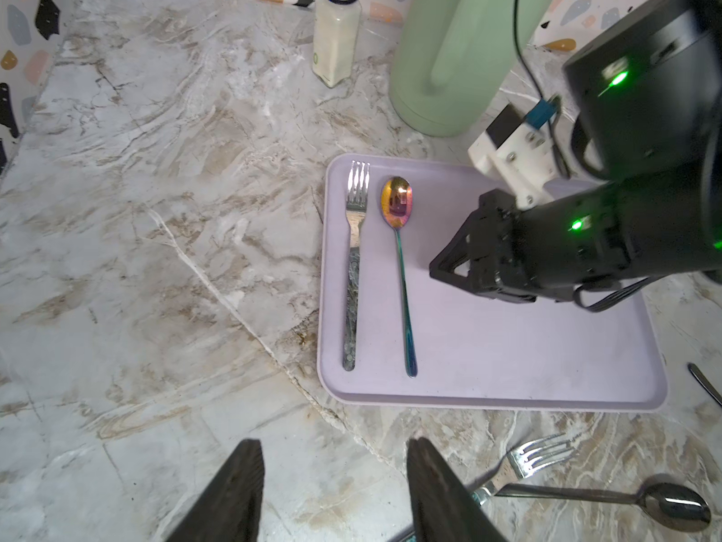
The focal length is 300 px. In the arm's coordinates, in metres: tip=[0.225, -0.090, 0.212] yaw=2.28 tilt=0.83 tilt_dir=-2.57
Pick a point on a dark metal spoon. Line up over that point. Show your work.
Dark metal spoon: at (676, 506)
Where the gripper would land: (308, 414)
Offset right in the image ≈ 0.342 m
Offset up in the image ≈ -0.079 m
Image right, in the arm's axes = (cos(yaw), sin(yaw)) = (cos(2.28), sin(2.28)) = (-0.651, 0.759)
Image up, in the arm's axes = (-sin(yaw), cos(yaw)) = (-0.759, -0.651)
Move = offset right × image right + offset up × image up = 0.342 × (-0.651, 0.759) + (-0.079) × (-0.759, -0.651) = (-0.163, 0.311) m
Target = tip + move = (0.225, -0.090) + (-0.163, 0.311) = (0.062, 0.221) m
Distance to move = √((-0.163)² + 0.311²) = 0.351 m
Lined up to begin with (within 0.02 m)? 0.351 ≥ 0.02, so no
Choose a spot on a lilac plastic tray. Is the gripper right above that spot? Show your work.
Lilac plastic tray: at (547, 356)
Where the gripper would land: (308, 414)
Offset right in the image ≈ 0.255 m
Offset up in the image ≈ 0.050 m
Image right, in the arm's axes = (cos(yaw), sin(yaw)) = (cos(2.28), sin(2.28)) = (-0.651, 0.759)
Image up, in the arm's axes = (-sin(yaw), cos(yaw)) = (-0.759, -0.651)
Move = offset right × image right + offset up × image up = 0.255 × (-0.651, 0.759) + 0.050 × (-0.759, -0.651) = (-0.204, 0.161) m
Target = tip + move = (0.225, -0.090) + (-0.204, 0.161) = (0.021, 0.071) m
Distance to move = √((-0.204)² + 0.161²) = 0.260 m
Lined up (within 0.02 m)? 0.260 ≥ 0.02, so no
